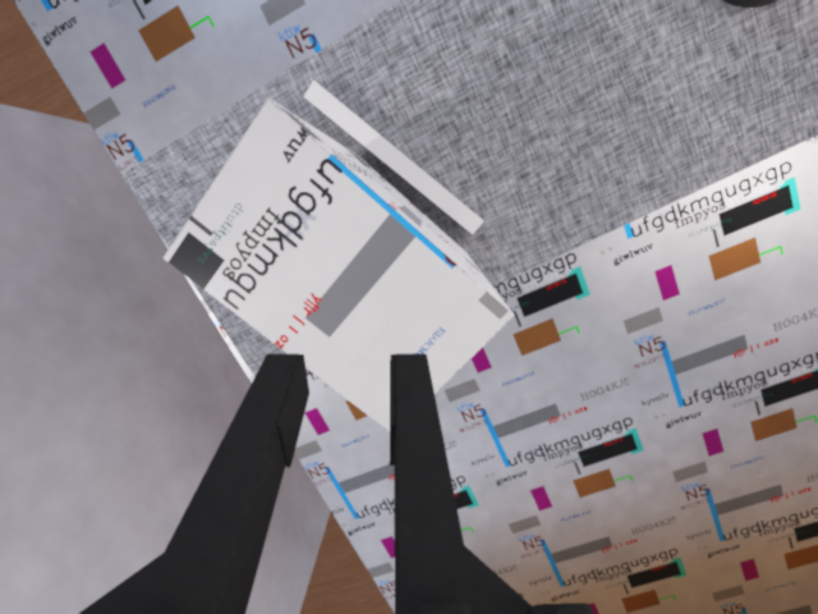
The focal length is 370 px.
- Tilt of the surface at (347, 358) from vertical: 90 degrees
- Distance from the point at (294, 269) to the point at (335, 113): 7.0 inches
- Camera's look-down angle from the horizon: 74 degrees
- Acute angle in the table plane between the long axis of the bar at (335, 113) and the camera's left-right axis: 38 degrees
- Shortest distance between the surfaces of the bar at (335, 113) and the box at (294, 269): 0.3 inches
